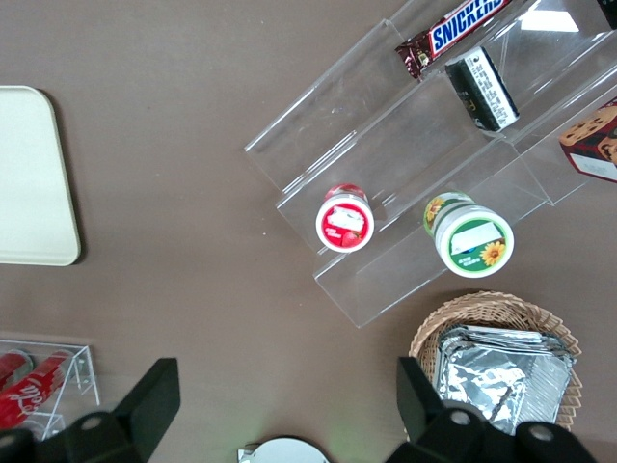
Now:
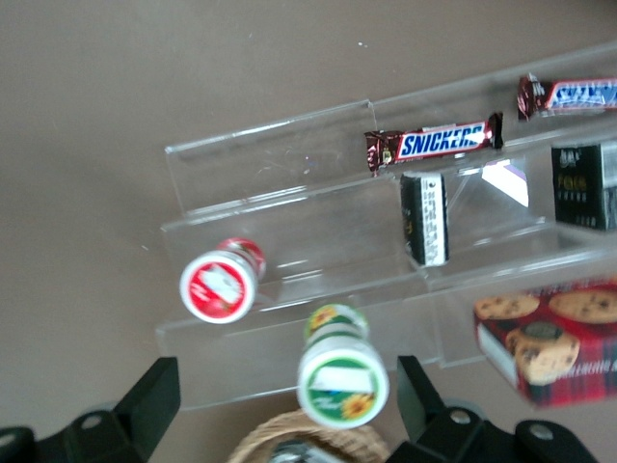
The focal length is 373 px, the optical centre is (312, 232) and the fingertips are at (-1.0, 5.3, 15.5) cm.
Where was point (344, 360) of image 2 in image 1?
[468, 222]
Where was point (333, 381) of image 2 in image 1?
[466, 242]
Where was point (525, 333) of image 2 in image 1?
[614, 135]
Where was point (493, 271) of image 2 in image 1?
[565, 103]
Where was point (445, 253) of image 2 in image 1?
[514, 110]
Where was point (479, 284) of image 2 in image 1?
[557, 122]
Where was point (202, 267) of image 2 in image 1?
[327, 213]
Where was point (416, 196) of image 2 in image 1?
[467, 75]
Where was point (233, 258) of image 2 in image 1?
[346, 196]
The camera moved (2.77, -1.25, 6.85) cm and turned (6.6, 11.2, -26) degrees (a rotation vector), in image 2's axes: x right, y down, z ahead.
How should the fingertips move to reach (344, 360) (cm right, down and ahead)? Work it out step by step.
Same point in image 1: (468, 222)
Lens distortion: small
With the camera's turn undone = (468, 222) rotated by (-6.6, -11.2, 26) degrees = (371, 314)
Shift in y = 314 - 360 = -46 px
Pixels from centre = 314 - 232 = 82 px
Depth = (focal length × move down - pixels from centre × move ahead) / shift = (373 × (-1.25) - 82 × 6.85) / (-46) = (-466.25 - 561.7) / (-46) = -1027.95 / (-46) = 22.3 cm
Right of the camera = (x - centre x) × depth / focal length = (344 - 312) × 22.3 / 373 = 1.9 cm
Down from the camera = (y - centre y) × depth / focal length = (360 - 232) × 22.3 / 373 = 7.7 cm
From the fingertips = (right, down, depth) - fingertips = (1.9, 7.7, 22.3) - (-1.0, 5.3, 15.5) = (2.9, 2.4, 6.8) cm
If I closed now, would that point be between the fingertips? no
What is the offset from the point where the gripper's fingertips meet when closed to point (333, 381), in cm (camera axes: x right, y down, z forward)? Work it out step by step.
Same point in image 1: (466, 242)
Lens distortion: small
With the camera's turn undone = (466, 242) rotated by (-6.6, -11.2, 26) degrees = (362, 331)
Shift in y = 331 - 381 = -50 px
Pixels from centre = 331 - 232 = 99 px
Depth = (focal length × move down - pixels from centre × move ahead) / shift = (373 × (-1.25) - 99 × 6.85) / (-50) = (-466.25 - 678.15) / (-50) = -1144.4 / (-50) = 22.9 cm
Right of the camera = (x - centre x) × depth / focal length = (333 - 312) × 22.9 / 373 = 1.3 cm
Down from the camera = (y - centre y) × depth / focal length = (381 - 232) × 22.9 / 373 = 9.1 cm
From the fingertips = (right, down, depth) - fingertips = (1.3, 9.1, 22.9) - (-1.0, 5.3, 15.5) = (2.3, 3.8, 7.4) cm
If I closed now, would that point be between the fingertips? no
